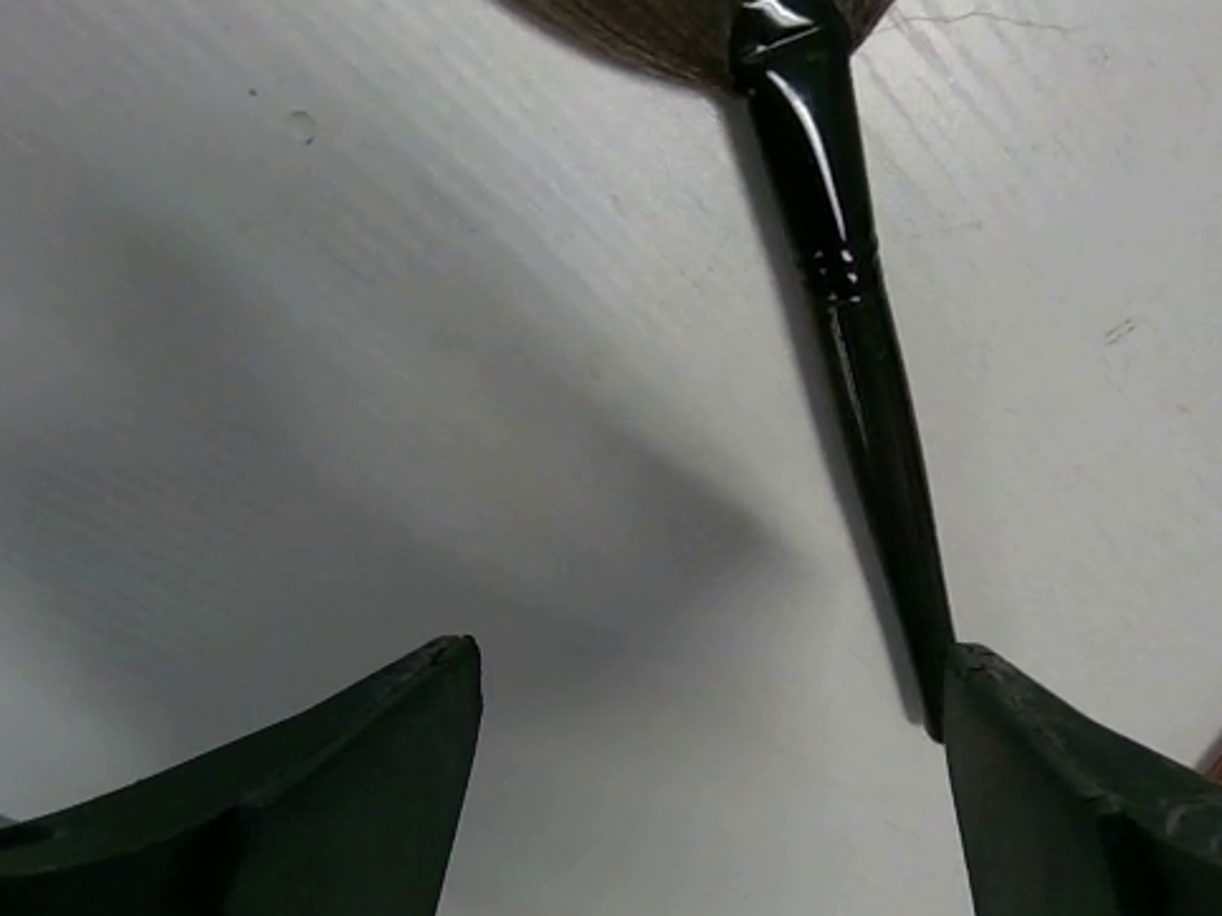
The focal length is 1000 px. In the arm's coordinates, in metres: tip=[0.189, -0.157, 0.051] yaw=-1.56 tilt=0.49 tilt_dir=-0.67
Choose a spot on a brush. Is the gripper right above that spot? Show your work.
Brush: at (752, 16)
Spot straight below the gripper: (646, 542)
Gap right in the image ≈ 0.017 m
Gap up in the image ≈ 0.085 m
Image right, in the arm's axes = (cos(yaw), sin(yaw)) = (cos(-1.56), sin(-1.56)) = (0.011, -1.000)
Image up, in the arm's axes = (-sin(yaw), cos(yaw)) = (1.000, 0.011)
Move = gap right * image right + gap up * image up = 0.017 * (0.011, -1.000) + 0.085 * (1.000, 0.011) = (0.085, -0.016) m
New position = tip + move = (0.189, -0.157) + (0.085, -0.016) = (0.274, -0.173) m
Distance to move = sqrt(0.085^2 + (-0.016)^2) = 0.086 m
Lined up (within 0.02 m)? 0.086 >= 0.02, so no
